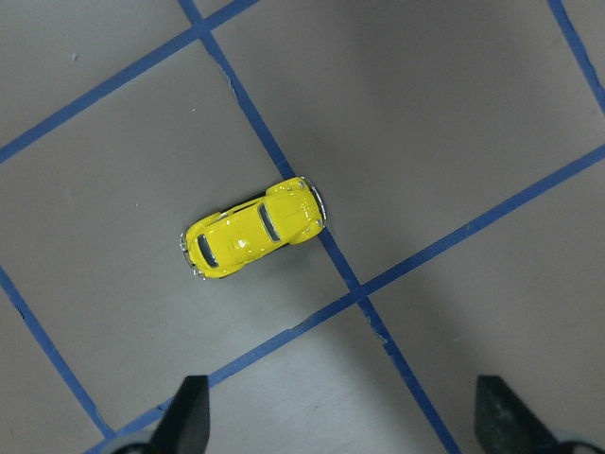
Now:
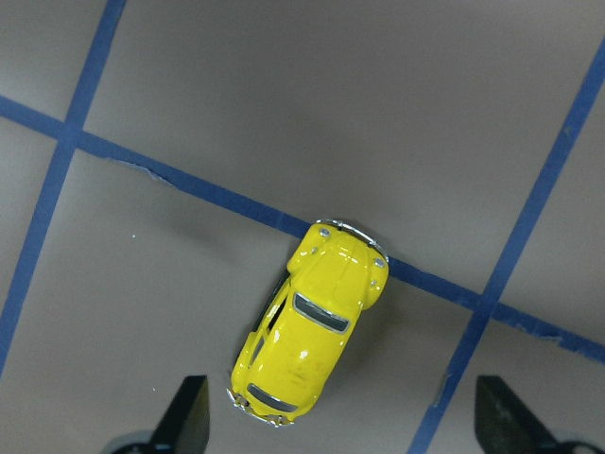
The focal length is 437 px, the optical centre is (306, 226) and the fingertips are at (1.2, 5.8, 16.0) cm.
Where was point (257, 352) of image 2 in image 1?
[215, 222]
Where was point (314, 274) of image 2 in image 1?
[280, 201]
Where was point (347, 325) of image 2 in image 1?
[278, 240]
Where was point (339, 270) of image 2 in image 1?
[294, 210]
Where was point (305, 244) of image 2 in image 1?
[287, 183]
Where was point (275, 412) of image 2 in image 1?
[201, 263]
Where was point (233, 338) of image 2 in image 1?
[203, 209]
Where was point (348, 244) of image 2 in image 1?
[309, 200]
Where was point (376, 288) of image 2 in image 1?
[307, 234]
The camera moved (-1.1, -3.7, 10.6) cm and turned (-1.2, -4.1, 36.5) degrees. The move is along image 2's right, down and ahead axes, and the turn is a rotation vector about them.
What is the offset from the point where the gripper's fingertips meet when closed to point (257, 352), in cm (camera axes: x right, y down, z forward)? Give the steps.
In image 1: (215, 222)
Lens distortion: small
With the camera's turn undone = (215, 222) rotated by (1.2, 4.1, -36.5) degrees = (258, 258)
Parallax in y = 258 − 352 = -94 px
Pixels from centre = 258 − 226 = 32 px
Depth = (focal length × move down − pixels from centre × move ahead) ÷ parallax = (437 × (-3.7) − 32 × 10.6) ÷ (-94) = (-1616.9 − 339.2) ÷ (-94) = -1956.1 ÷ (-94) = 20.8 cm
Right of the camera = (x − centre x) × depth ÷ focal length = (257 − 306) × 20.8 ÷ 437 = -2.3 cm
Down from the camera = (y − centre y) × depth ÷ focal length = (352 − 226) × 20.8 ÷ 437 = 6.0 cm
Offset = (right, down, depth) − fingertips = (-2.3, 6.0, 20.8) − (1.2, 5.8, 16.0) = (-3.5, 0.2, 4.8) cm
Is that point where the fingertips would close? no
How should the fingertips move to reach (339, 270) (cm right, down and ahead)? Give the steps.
In image 1: (294, 210)
Lens distortion: small
With the camera's turn undone = (294, 210) rotated by (1.2, 4.1, -36.5) degrees = (313, 202)
Parallax in y = 202 − 270 = -68 px
Pixels from centre = 202 − 226 = -24 px
Depth = (focal length × move down − pixels from centre × move ahead) ÷ parallax = (437 × (-3.7) − (-24) × 10.6) ÷ (-68) = (-1616.9 − (-254.4)) ÷ (-68) = -1362.5 ÷ (-68) = 20.0 cm
Right of the camera = (x − centre x) × depth ÷ focal length = (339 − 306) × 20.0 ÷ 437 = 1.5 cm
Down from the camera = (y − centre y) × depth ÷ focal length = (270 − 226) × 20.0 ÷ 437 = 2.0 cm
Offset = (right, down, depth) − fingertips = (1.5, 2.0, 20.0) − (1.2, 5.8, 16.0) = (0.3, -3.8, 4.0) cm
Is that point where the fingertips would close? no
